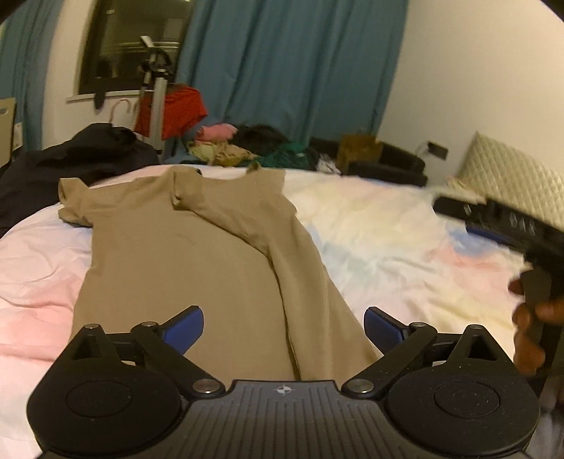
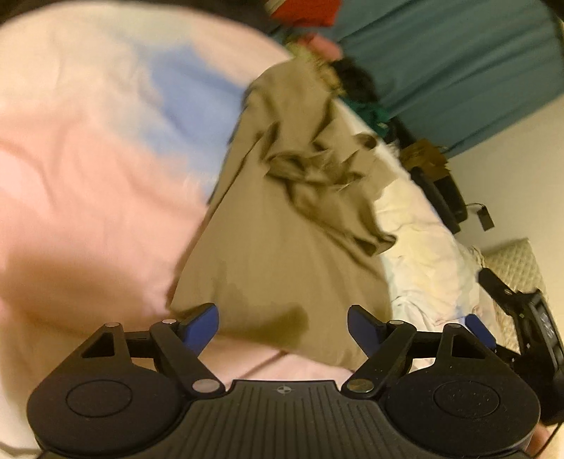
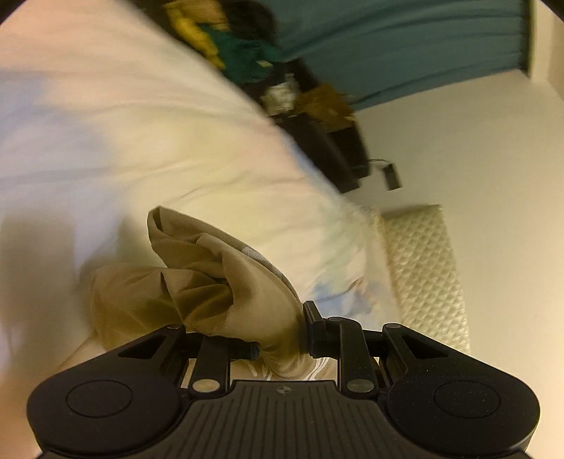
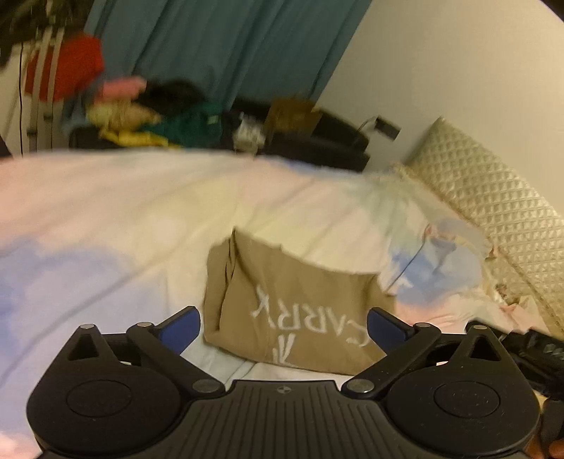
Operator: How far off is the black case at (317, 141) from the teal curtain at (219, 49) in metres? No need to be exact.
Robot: 0.79 m
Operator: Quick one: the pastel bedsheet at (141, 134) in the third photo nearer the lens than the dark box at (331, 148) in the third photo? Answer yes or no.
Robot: yes
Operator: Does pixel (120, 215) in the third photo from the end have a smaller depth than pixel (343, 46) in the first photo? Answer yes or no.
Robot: yes
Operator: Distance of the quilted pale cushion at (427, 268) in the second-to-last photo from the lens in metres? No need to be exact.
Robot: 1.19 m
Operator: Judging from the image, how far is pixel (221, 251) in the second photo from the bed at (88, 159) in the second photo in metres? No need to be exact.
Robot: 0.12 m
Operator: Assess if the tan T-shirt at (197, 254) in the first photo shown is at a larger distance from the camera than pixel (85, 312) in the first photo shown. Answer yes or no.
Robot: yes
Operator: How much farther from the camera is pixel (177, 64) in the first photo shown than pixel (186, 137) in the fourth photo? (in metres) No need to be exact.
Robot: 0.28 m
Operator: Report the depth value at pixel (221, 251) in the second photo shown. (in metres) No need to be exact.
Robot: 0.19 m
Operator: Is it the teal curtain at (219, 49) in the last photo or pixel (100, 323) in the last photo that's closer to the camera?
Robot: pixel (100, 323) in the last photo
